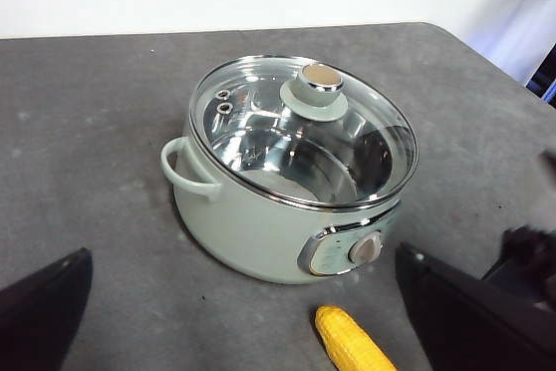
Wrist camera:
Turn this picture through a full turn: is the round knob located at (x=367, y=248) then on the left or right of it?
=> right
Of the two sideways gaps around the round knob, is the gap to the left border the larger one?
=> yes
